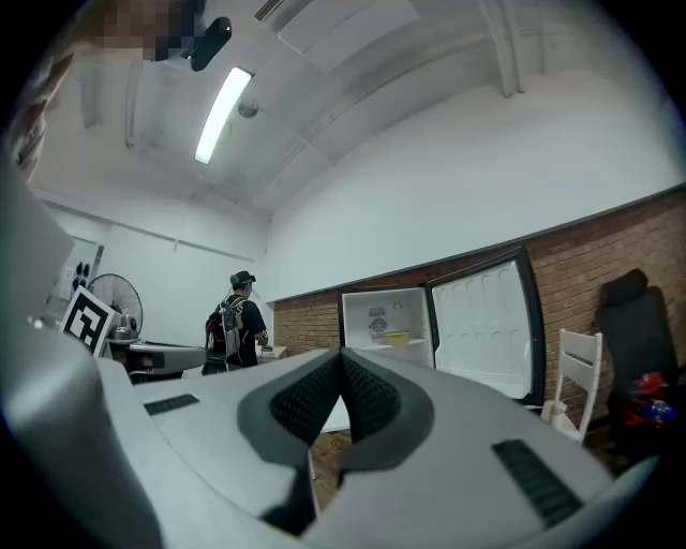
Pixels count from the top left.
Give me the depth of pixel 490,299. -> Roughly 40 cm from the viewpoint.
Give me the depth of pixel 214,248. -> Roughly 205 cm from the viewpoint.
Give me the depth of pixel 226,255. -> Roughly 217 cm from the viewpoint.
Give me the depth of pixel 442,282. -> Roughly 58 cm from the viewpoint.
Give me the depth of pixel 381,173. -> Roughly 142 cm from the viewpoint.
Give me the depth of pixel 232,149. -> Roughly 155 cm from the viewpoint.
